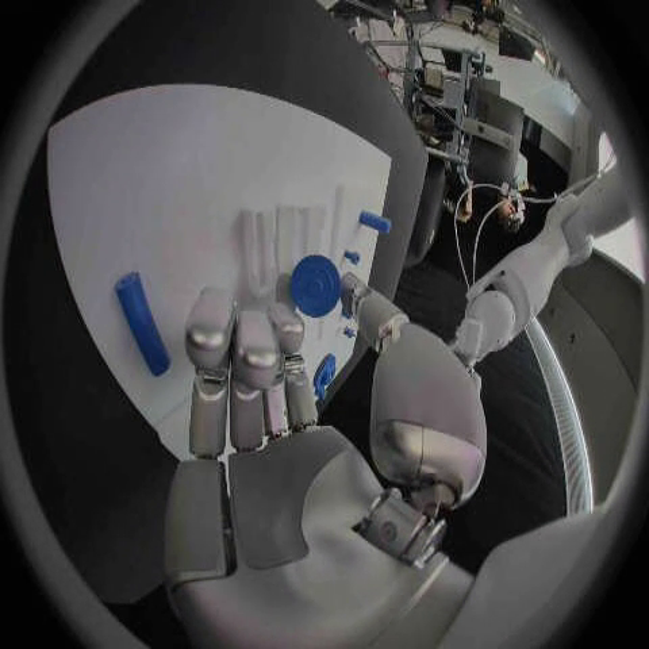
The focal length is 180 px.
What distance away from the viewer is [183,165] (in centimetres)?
6.5

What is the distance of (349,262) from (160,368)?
233 mm

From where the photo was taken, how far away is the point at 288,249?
152 millimetres

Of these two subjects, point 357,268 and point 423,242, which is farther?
point 423,242

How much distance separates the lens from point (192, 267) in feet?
0.306

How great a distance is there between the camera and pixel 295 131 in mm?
105

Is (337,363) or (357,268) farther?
(337,363)

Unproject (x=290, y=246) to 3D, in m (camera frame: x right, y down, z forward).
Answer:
(-0.026, -0.054, 0.151)

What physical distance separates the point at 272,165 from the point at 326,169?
62 mm

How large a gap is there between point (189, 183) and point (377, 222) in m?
0.201

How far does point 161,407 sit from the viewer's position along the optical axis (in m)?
0.102

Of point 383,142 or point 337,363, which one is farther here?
point 337,363

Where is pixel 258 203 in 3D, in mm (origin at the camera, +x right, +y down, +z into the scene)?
(-43, -67, 112)

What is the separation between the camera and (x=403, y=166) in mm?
302

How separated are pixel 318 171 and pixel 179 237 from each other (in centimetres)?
12.0

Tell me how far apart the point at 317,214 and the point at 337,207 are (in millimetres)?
30

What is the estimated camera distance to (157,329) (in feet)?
0.275

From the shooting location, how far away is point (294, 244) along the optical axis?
0.154m

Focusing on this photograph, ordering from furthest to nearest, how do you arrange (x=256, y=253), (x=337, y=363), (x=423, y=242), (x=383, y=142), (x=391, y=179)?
(x=423, y=242)
(x=337, y=363)
(x=391, y=179)
(x=383, y=142)
(x=256, y=253)

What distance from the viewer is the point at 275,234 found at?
132 millimetres

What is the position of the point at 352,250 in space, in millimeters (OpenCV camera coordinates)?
(45, -81, 241)

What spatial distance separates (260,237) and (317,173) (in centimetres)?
7.1

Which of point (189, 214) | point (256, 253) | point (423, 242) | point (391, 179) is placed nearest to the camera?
point (189, 214)
